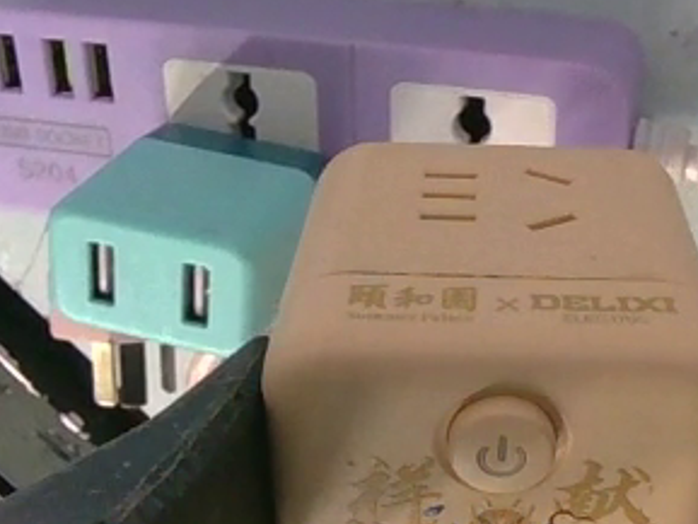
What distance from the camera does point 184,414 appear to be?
0.117m

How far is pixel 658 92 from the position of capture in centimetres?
22.2

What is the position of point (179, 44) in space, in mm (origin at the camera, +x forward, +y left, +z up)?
(220, 34, 45)

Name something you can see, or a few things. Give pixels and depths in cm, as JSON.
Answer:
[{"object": "beige cube plug", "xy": [508, 389], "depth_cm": 11.7}, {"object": "purple power strip", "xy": [271, 90], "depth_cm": 21.8}]

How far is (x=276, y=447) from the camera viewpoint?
0.126 metres

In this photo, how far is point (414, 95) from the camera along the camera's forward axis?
208mm

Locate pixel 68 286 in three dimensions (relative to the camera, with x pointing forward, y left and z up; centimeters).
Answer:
(19.8, 5.0, -0.4)

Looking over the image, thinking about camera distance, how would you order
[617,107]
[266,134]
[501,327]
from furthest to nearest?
1. [266,134]
2. [617,107]
3. [501,327]

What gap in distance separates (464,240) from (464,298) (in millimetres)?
14

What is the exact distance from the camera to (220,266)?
187mm

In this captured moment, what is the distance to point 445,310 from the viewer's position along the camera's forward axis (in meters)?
0.122

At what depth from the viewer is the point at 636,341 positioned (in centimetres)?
11.6

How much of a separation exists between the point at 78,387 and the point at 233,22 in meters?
0.145

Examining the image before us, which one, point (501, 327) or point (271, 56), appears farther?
point (271, 56)

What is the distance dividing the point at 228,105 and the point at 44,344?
12.7 centimetres

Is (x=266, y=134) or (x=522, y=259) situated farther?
(x=266, y=134)

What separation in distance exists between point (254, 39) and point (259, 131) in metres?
0.020

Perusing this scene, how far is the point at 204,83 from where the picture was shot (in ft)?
0.729
